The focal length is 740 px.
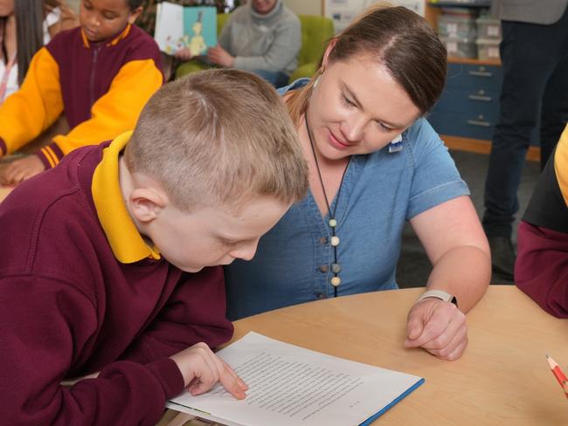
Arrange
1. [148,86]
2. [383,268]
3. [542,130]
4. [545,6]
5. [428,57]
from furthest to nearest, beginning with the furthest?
[542,130], [545,6], [148,86], [383,268], [428,57]

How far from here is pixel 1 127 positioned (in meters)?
2.17

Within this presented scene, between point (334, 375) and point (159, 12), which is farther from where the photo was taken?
point (159, 12)

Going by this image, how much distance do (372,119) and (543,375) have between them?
0.51 m

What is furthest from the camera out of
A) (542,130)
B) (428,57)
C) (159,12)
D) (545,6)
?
(159,12)

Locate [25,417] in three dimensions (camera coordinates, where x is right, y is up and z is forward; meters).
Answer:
(-0.28, -0.22, 0.81)

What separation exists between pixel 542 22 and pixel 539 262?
6.03ft

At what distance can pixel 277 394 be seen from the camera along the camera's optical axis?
3.32 ft

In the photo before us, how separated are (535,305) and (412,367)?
328 millimetres

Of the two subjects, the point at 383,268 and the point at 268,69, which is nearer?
the point at 383,268

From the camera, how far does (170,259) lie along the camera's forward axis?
0.96m

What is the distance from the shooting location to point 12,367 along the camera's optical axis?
81 centimetres

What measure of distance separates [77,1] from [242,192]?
17.2 ft

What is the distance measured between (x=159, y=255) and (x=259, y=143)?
229 mm

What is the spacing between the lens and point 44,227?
2.82ft

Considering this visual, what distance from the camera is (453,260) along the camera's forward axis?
1377mm

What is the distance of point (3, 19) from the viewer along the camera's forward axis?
8.62 ft

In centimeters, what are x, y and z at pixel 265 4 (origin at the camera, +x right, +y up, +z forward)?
(-12, 131, 467)

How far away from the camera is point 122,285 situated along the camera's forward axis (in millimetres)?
972

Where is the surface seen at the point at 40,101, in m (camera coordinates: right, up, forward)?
(-0.75, 0.35, 2.31)

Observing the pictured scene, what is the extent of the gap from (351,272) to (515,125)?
187cm

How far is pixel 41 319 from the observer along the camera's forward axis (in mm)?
824

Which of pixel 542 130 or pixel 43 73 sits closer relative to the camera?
pixel 43 73
